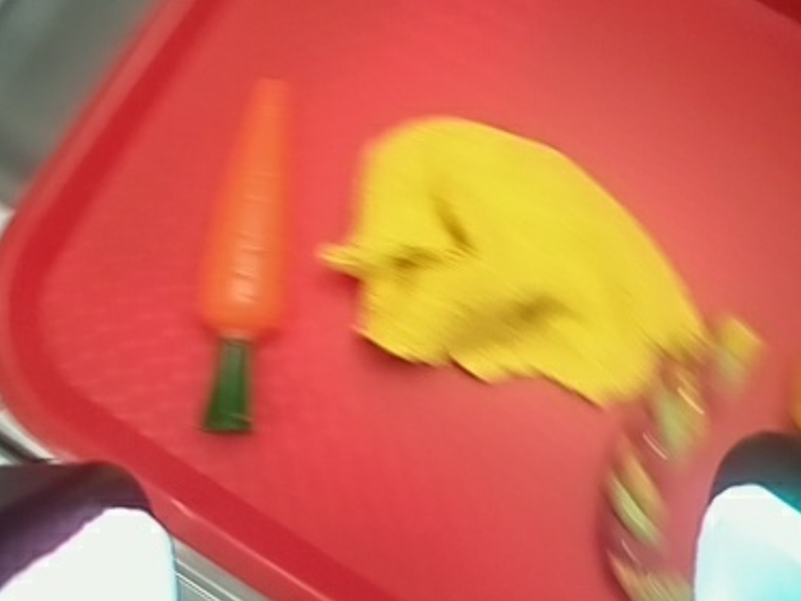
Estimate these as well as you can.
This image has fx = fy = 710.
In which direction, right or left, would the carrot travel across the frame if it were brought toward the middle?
right
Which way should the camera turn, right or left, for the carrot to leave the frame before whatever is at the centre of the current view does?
right
